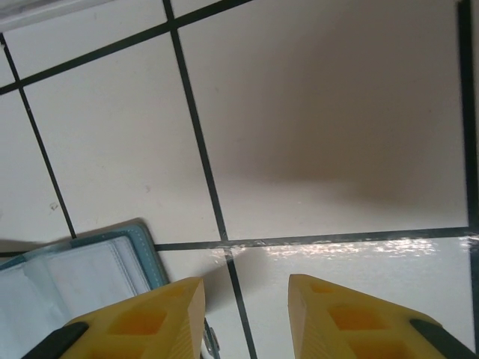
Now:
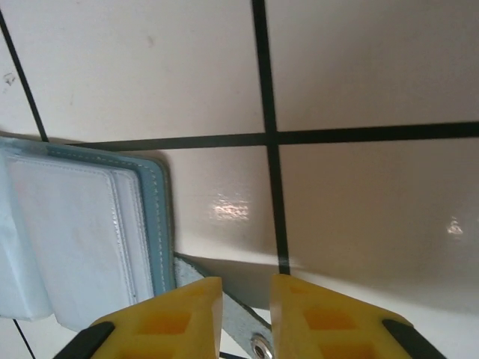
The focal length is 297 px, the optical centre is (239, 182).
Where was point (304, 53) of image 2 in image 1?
[236, 199]
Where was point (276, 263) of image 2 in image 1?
[240, 322]
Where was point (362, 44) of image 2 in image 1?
[266, 195]
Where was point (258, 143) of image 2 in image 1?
[218, 247]
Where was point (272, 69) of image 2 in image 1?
[220, 206]
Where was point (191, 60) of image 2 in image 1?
[173, 200]
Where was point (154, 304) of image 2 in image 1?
on the gripper
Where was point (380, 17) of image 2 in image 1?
[272, 183]
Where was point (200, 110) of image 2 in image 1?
[181, 227]
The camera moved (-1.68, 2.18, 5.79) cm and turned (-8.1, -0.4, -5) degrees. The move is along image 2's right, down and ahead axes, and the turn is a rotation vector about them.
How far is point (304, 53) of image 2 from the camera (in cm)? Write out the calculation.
Match in image 1: (236, 199)
Lens distortion: small
Corrected for the turn = (236, 199) rotated by (8.1, 0.4, 5) degrees = (238, 157)
Disparity in y = 157 - 53 = 104 px
Pixels from centre = 157 - 182 = -25 px
Depth = (focal length * move down - pixels from centre * move ahead) / disparity = (297 * 2.18 - (-25) * 5.79) / 104 = (647.46 - (-144.75)) / 104 = 792.21 / 104 = 7.6 cm
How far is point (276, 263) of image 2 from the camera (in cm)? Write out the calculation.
Match in image 1: (240, 322)
Lens distortion: small
Corrected for the turn = (240, 322) rotated by (8.1, 0.4, 5) degrees = (232, 273)
Disparity in x = 232 - 276 = -44 px
Pixels from centre = 232 - 239 = -7 px
Depth = (focal length * move right - pixels from centre * move ahead) / disparity = (297 * (-1.68) - (-7) * 5.79) / (-44) = (-498.96 - (-40.53)) / (-44) = -458.43 / (-44) = 10.4 cm
